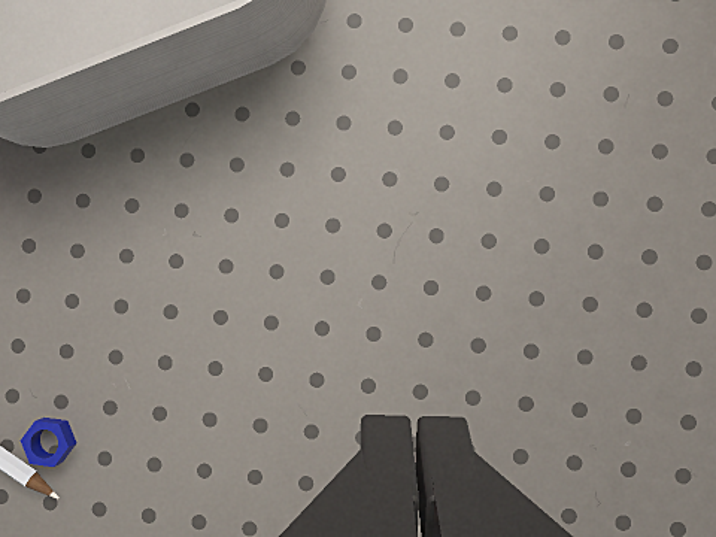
What's the depth of the point at (x=402, y=23) in this frame?
Answer:
36.9cm.
Say the depth of the point at (x=336, y=388).
Answer:
36.7cm.
Estimate the distance from the camera to the nut @ (x=36, y=448).
Answer:
36.8cm.
What's the range from the camera to the point at (x=273, y=357)?
Answer:
36.9cm.
I need the actual distance from the point at (x=272, y=328) to the nut @ (x=36, y=448), not the on-screen one.
Answer:
11.9cm.
What depth would a depth sensor at the camera report for the point at (x=272, y=328)?
Answer:
36.9cm.
In the actual world, the point at (x=445, y=114) is how far from the point at (x=610, y=9)?
Answer:
8.5cm.
Say how far the point at (x=402, y=23) is from the point at (x=212, y=455).
Answer:
21.1cm.
